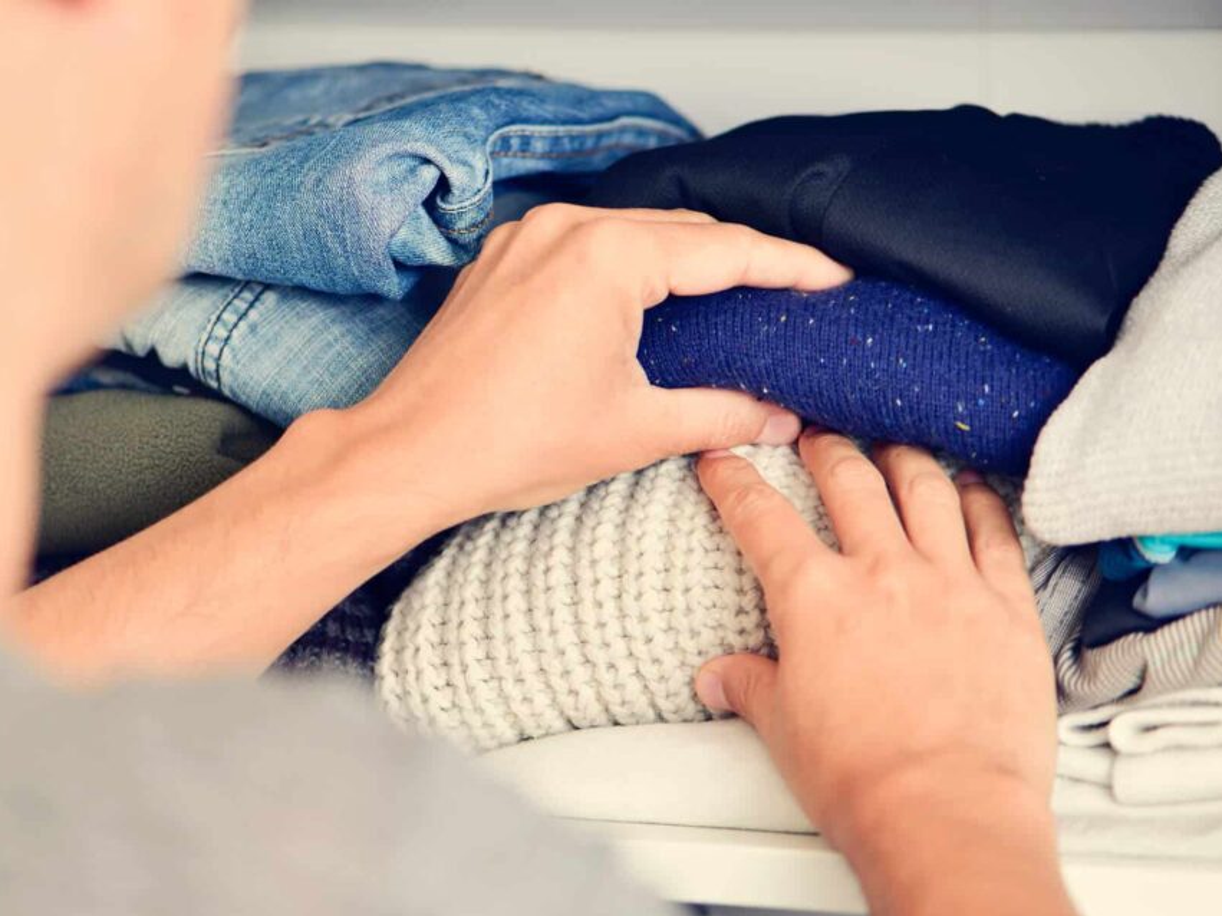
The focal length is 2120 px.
Q1. At what distance from the camera does the olive green folded garment seen at column 135, row 464 appear?
[1] 80.4 in
[2] 22.4 in
[3] 152.4 in
[4] 42.4 in
A1. [4]

